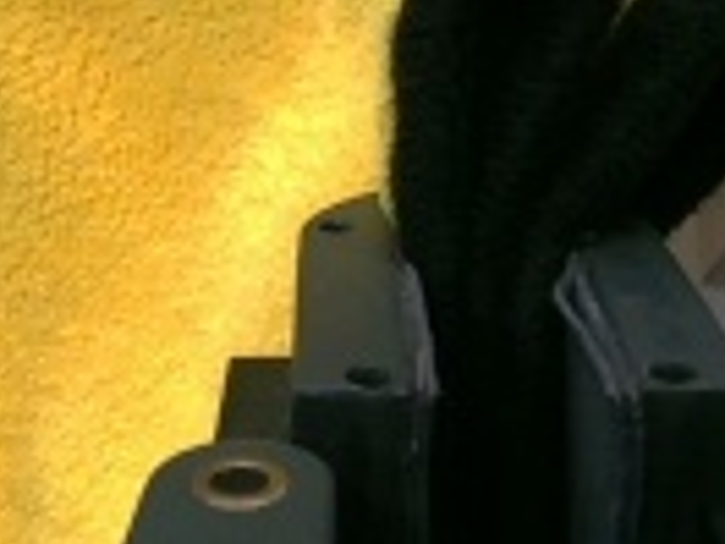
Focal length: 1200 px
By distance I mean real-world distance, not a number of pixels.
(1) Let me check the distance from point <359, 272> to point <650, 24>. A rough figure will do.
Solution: Point <359, 272> and point <650, 24> are 3 centimeters apart.
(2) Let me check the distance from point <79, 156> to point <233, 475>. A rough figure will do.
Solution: Point <79, 156> and point <233, 475> are 9 centimeters apart.
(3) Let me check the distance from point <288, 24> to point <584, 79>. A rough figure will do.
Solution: Point <288, 24> and point <584, 79> are 5 centimeters apart.
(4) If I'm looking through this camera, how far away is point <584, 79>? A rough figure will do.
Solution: Seen from the camera, point <584, 79> lies at a depth of 10 centimeters.
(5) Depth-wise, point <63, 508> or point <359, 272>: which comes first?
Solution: Between point <63, 508> and point <359, 272>, the one more in the foreground is point <359, 272>.
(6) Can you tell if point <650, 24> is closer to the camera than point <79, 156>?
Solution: yes
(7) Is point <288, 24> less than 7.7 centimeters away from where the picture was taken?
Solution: no
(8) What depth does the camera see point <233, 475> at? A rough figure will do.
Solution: Point <233, 475> sits 7 centimeters from the camera.
